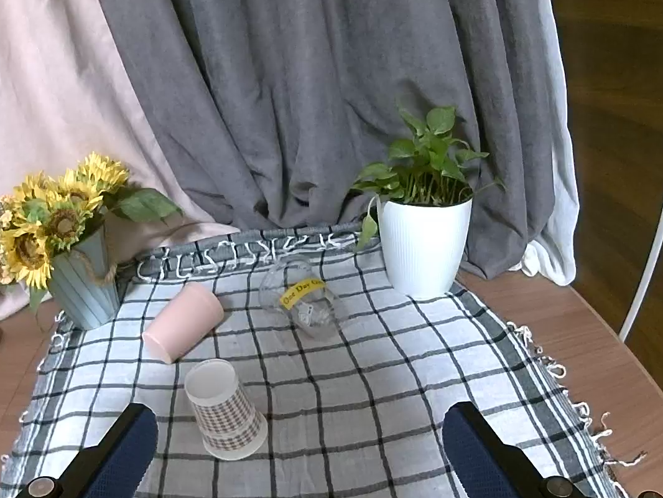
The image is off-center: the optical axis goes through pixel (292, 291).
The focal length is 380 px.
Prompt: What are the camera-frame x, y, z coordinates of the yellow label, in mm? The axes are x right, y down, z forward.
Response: (5, -17, 507)

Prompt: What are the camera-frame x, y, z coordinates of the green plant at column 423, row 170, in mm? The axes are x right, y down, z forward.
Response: (164, -171, 466)

